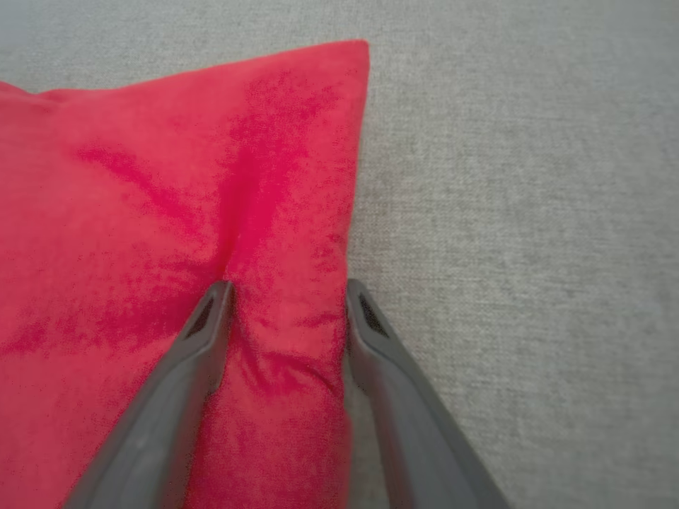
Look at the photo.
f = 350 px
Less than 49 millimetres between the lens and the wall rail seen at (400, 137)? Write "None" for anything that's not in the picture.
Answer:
None
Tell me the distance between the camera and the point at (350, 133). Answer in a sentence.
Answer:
The point at (350, 133) is at a depth of 109 millimetres.
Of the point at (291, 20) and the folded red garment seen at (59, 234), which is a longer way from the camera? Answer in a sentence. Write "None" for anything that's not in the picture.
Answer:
Between the point at (291, 20) and the folded red garment seen at (59, 234), the one lying at greater depth is the point at (291, 20).
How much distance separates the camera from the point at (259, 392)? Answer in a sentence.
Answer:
Measured from the camera, the point at (259, 392) is 88 millimetres away.
